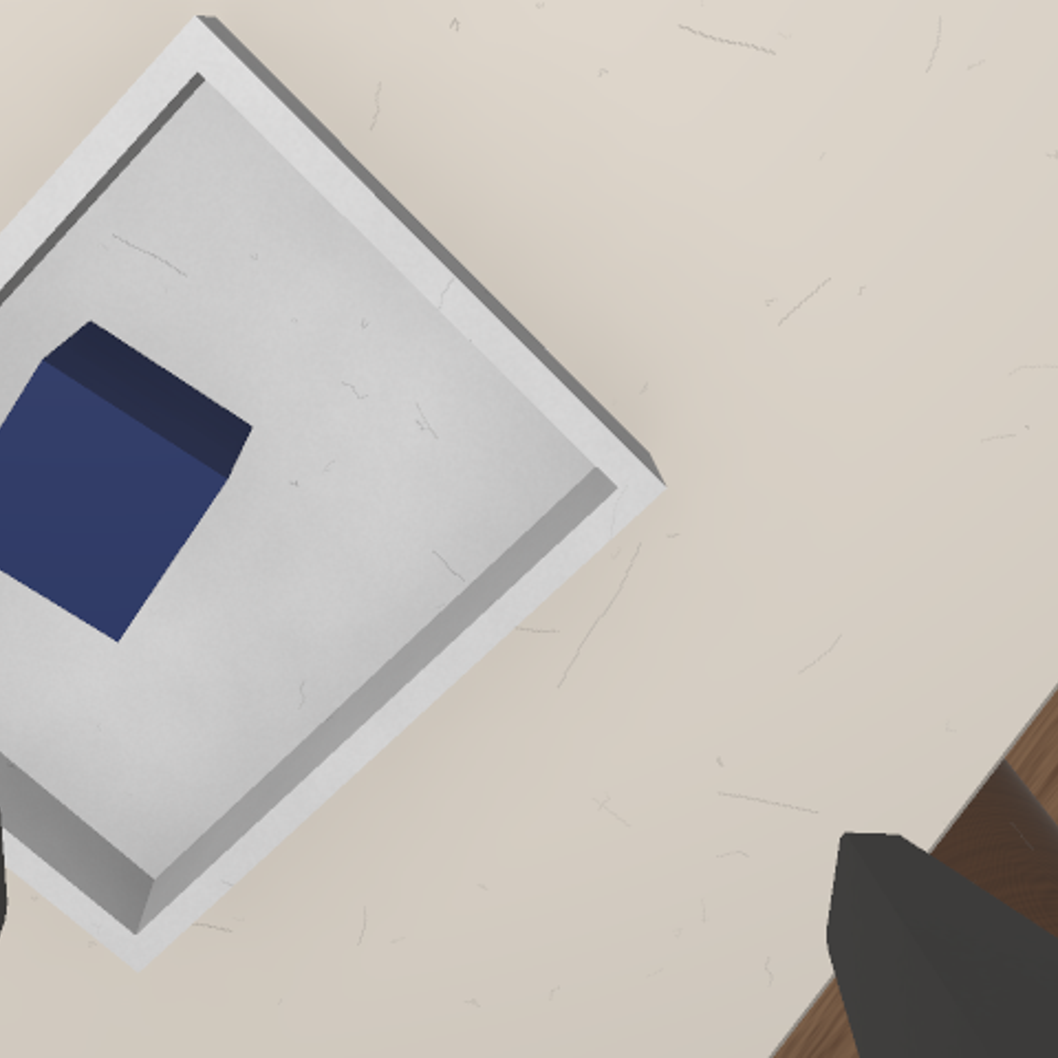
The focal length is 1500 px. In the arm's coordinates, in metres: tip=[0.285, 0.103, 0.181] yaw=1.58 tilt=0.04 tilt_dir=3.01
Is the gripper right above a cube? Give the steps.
Cube: pixel (95, 479)
Where the gripper would land: (429, 425)
Offset right in the picture ~ -0.050 m
Offset up in the picture ~ -0.002 m
Picture right, in the arm's axes = (cos(yaw), sin(yaw)) = (cos(1.58), sin(1.58)) = (-0.009, 1.000)
Picture up, in the arm's axes = (-sin(yaw), cos(yaw)) = (-1.000, -0.009)
Move = offset right * picture right + offset up * picture up = -0.050 * (-0.009, 1.000) + (-0.002) * (-1.000, -0.009) = (0.002, -0.050) m
New position = tip + move = (0.285, 0.103) + (0.002, -0.050) = (0.287, 0.053) m
Length of the move = sqrt(0.002**2 + (-0.050)**2) = 0.050 m
Lined up (within 0.02 m)? 0.050 >= 0.02, so no
